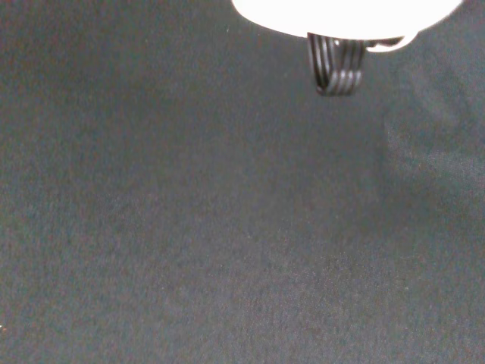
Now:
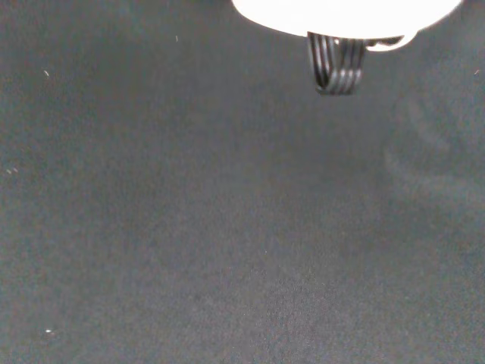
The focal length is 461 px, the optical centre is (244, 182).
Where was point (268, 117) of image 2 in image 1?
[253, 83]
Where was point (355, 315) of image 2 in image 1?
[349, 308]
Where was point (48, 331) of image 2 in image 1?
[0, 326]
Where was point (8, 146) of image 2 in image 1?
out of view
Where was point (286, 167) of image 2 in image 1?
[272, 141]
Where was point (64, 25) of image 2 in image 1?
out of view
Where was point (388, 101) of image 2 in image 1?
[390, 65]
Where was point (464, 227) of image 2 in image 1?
[471, 210]
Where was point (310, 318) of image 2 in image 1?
[298, 311]
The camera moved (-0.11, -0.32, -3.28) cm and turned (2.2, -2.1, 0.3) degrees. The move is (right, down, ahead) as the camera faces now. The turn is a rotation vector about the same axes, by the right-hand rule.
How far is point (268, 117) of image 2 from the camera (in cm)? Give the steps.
Match in image 1: (253, 83)
Lens distortion: small
With the camera's turn undone = (253, 83) rotated by (-2.2, 2.1, -0.3) degrees = (269, 101)
Shift in y = 101 − 117 = -16 px
Pixels from centre = 101 − 182 = -81 px
Depth = (focal length × move down − pixels from centre × move ahead) ÷ shift = (461 × (-0.32) − (-81) × (-3.28)) ÷ (-16) = (-147.52 − 265.68) ÷ (-16) = -413.2 ÷ (-16) = 25.8 cm
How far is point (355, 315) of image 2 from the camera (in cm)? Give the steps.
Match in image 1: (349, 308)
Lens distortion: small
With the camera's turn undone = (349, 308) rotated by (-2.2, 2.1, -0.3) degrees = (369, 328)
Shift in x = 369 − 355 = 14 px
Pixels from centre = 369 − 244 = 125 px
Depth = (focal length × move right − pixels from centre × move ahead) ÷ shift = (461 × (-0.11) − 125 × (-3.28)) ÷ 14 = (-50.71 − (-410)) ÷ 14 = 359.29 ÷ 14 = 25.7 cm
